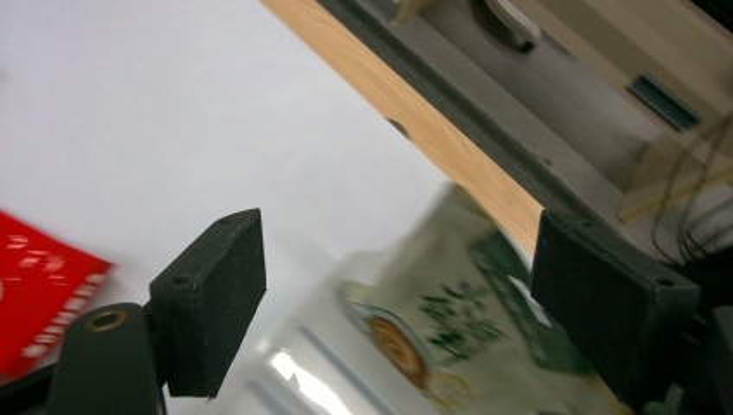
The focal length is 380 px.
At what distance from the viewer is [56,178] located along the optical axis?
10.83 inches

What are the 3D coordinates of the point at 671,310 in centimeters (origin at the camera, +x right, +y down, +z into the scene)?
(5.2, 1.7, 6.3)

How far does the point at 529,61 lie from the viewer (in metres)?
1.636

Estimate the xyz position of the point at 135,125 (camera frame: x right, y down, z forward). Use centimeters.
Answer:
(-19.3, -7.0, 31.3)

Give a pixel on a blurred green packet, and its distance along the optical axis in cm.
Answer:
(433,338), 23.6 cm

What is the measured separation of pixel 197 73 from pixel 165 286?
0.346m

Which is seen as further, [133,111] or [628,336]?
[133,111]

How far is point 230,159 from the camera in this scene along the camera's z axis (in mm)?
326

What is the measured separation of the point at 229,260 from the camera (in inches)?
3.10

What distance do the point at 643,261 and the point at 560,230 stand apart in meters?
0.018

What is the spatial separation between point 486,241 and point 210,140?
0.256 metres

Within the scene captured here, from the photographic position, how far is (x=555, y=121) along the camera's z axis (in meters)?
1.498

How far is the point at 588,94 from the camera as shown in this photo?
166.2 cm

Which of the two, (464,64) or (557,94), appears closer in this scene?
(464,64)

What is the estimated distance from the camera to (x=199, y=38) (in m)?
0.375

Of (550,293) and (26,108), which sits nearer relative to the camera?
(550,293)

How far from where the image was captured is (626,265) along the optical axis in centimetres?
7.0

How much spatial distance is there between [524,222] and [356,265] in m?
0.219
